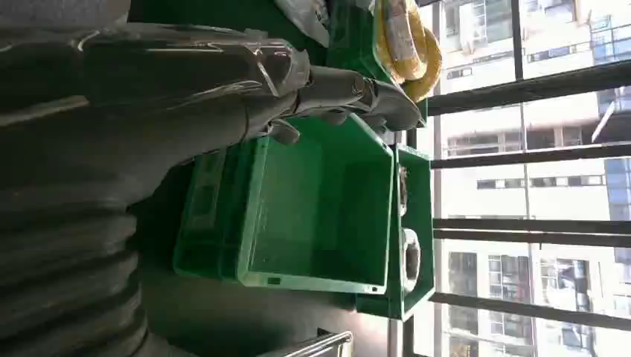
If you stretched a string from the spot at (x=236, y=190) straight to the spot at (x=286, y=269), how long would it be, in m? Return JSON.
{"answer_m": 0.261}
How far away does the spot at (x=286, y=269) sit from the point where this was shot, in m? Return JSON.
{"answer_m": 0.564}
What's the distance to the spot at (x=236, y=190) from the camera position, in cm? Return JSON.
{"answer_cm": 35.1}
